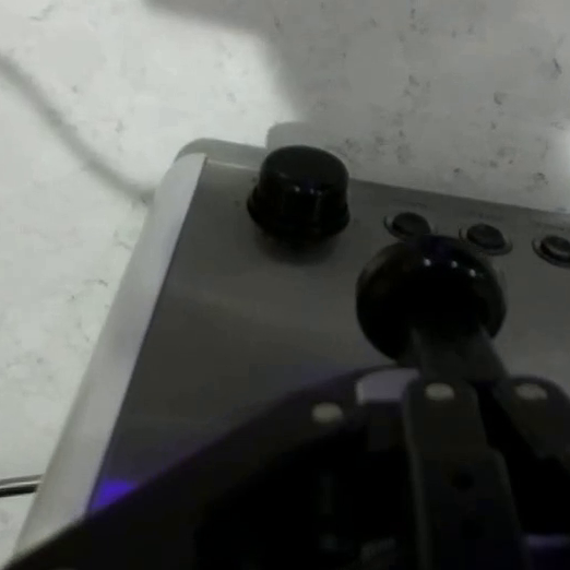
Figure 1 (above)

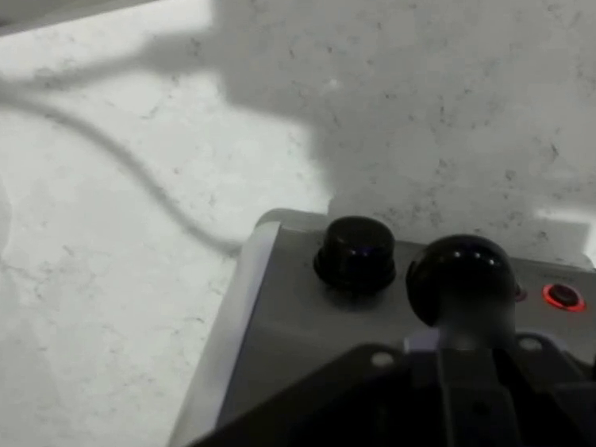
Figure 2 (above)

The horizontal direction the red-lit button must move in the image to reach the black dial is left.
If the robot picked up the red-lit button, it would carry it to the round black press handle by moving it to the left in the frame.
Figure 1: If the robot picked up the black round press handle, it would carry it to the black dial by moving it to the left in the frame.
